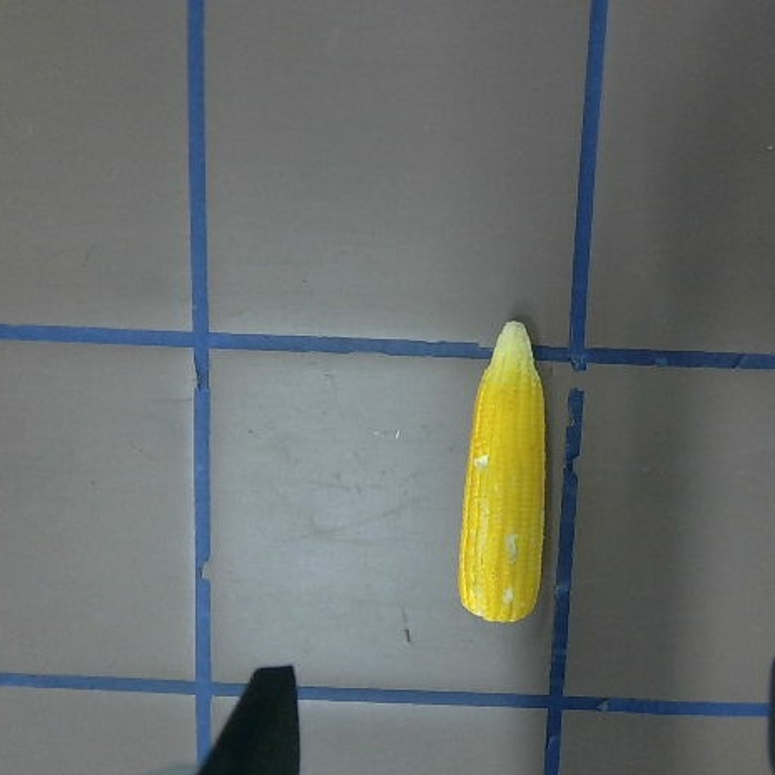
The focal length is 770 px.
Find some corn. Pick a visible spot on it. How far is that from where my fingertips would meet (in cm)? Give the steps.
Where the fingertips would meet: at (527, 681), depth ≈ 16.0 cm
Corn: at (501, 541), depth ≈ 45.5 cm
Ahead = object depth − fingertip depth = 45.5 − 16.0 = 29.5 cm
Right of the fingertips ≈ 0.8 cm
Down from the fingertips ≈ 2.4 cm
Straight-line distance = √(ahead² + right² + down²) = √(29.5² + 0.8² + 2.4²) = 29.6 cm
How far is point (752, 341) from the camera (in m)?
0.48
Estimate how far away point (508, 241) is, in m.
0.47
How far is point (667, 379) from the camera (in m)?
0.49
